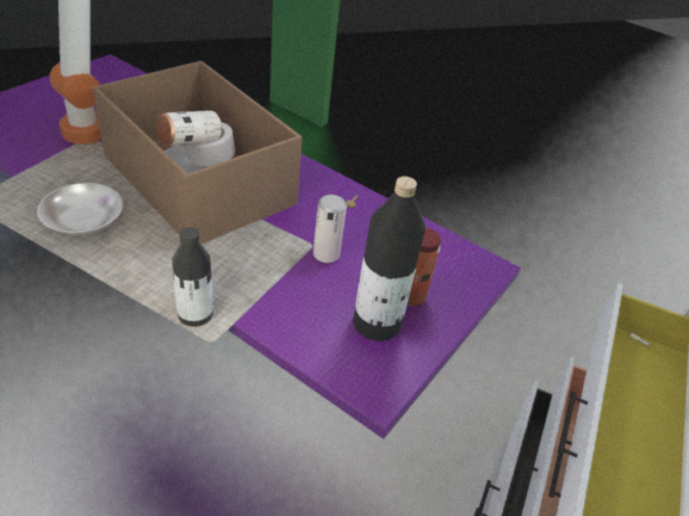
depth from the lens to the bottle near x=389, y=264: 98 cm
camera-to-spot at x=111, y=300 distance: 218 cm
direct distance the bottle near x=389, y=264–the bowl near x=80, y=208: 68 cm
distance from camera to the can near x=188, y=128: 127 cm
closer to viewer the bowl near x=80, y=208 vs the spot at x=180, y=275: the spot at x=180, y=275
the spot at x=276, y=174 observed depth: 127 cm
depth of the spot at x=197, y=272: 100 cm
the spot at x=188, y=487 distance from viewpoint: 171 cm
